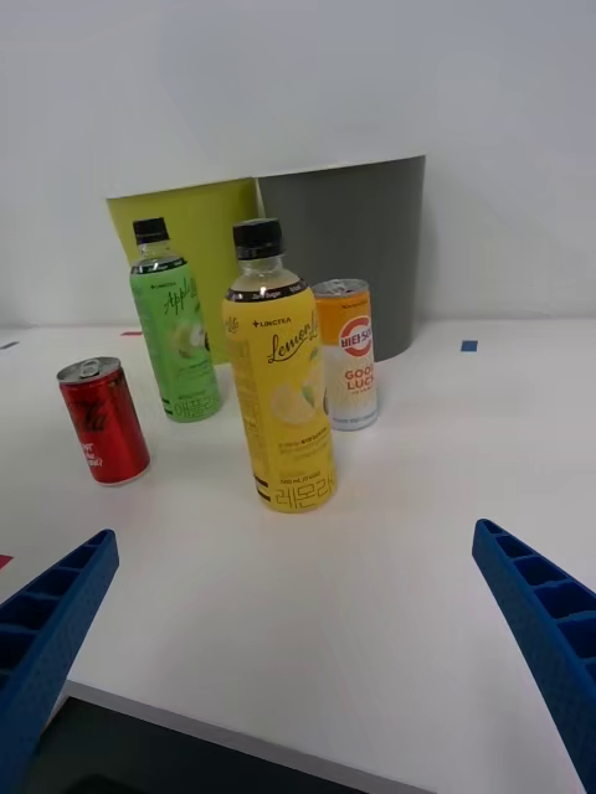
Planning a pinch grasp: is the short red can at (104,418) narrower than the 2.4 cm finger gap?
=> No.
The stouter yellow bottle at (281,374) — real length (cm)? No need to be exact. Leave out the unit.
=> 21
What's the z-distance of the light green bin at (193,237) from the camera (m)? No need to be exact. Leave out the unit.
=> 0.58
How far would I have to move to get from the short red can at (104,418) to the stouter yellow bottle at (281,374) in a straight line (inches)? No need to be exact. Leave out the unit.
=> 7
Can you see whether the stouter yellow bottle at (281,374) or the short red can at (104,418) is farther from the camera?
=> short red can
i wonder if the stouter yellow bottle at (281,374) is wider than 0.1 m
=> No.
